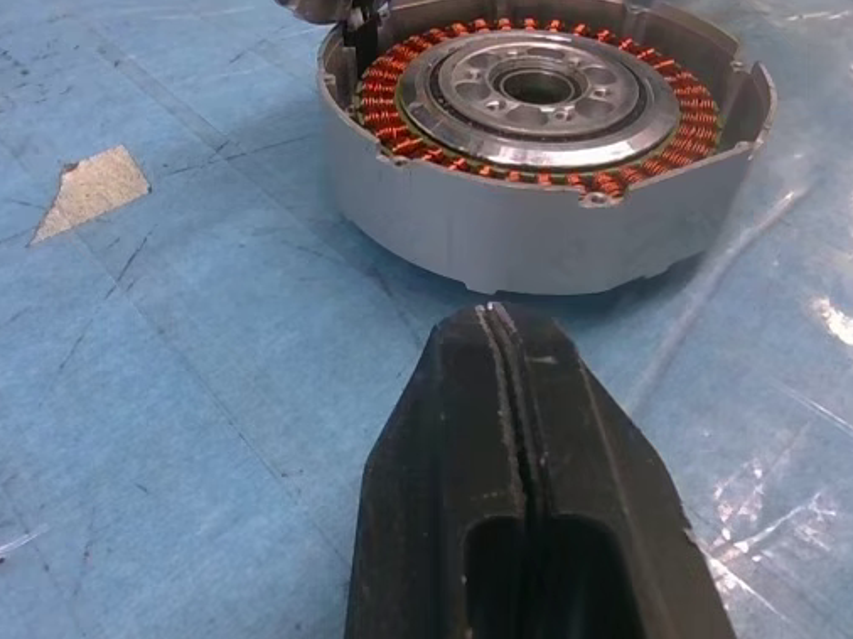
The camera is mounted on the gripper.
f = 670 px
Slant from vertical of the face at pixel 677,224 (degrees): 3 deg
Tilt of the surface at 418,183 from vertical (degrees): 2 deg
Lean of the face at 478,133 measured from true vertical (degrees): 85 deg
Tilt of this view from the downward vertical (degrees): 42 deg
